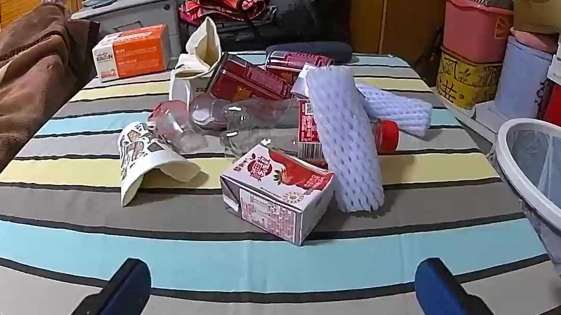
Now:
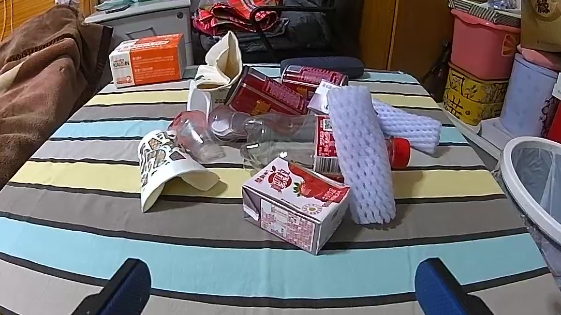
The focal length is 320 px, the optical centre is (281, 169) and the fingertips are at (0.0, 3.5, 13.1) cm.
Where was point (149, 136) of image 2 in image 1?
[128, 128]
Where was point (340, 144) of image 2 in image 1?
[322, 128]
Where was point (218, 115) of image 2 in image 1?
[199, 104]
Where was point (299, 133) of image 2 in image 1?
[283, 119]
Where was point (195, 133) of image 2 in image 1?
[176, 123]
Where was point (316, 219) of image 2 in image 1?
[297, 208]
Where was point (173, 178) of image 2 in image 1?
[152, 170]
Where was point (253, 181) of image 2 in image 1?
[231, 170]
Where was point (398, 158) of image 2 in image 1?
[386, 141]
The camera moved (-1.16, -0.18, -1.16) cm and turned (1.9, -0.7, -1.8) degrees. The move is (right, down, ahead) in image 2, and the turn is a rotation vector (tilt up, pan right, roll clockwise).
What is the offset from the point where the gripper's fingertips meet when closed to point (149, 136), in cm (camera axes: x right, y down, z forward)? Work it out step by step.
Same point in image 1: (128, 128)
Lens distortion: too large to triangulate
Estimated depth ≈ 29.5 cm
Right of the camera ≈ -13.0 cm
Down from the camera ≈ -3.3 cm
Offset = (right, down, depth) - fingertips = (-13.0, -3.3, 29.5) - (0.0, 3.5, 13.1) = (-13.0, -6.8, 16.4) cm
Is that point where the fingertips would close? no
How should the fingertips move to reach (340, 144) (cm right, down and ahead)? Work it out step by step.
Same point in image 1: (322, 128)
Lens distortion: small
With the camera's turn undone = (322, 128) rotated by (-1.9, 0.7, 1.8) degrees = (327, 140)
Shift in x = 327 - 340 = -13 px
Pixels from centre = 327 - 281 = 46 px
Depth = (focal length · move right - pixels from centre · move ahead) / shift = (320 · (-1.16) - 46 · (-1.16)) / (-13) = (-371.2 - (-53.36)) / (-13) = -317.84 / (-13) = 24.4 cm
Right of the camera = (x - centre x) · depth / focal length = (340 - 281) · 24.4 / 320 = 4.5 cm
Down from the camera = (y - centre y) · depth / focal length = (144 - 169) · 24.4 / 320 = -1.9 cm
Offset = (right, down, depth) - fingertips = (4.5, -1.9, 24.4) - (0.0, 3.5, 13.1) = (4.5, -5.4, 11.3) cm
Is that point where the fingertips would close? no
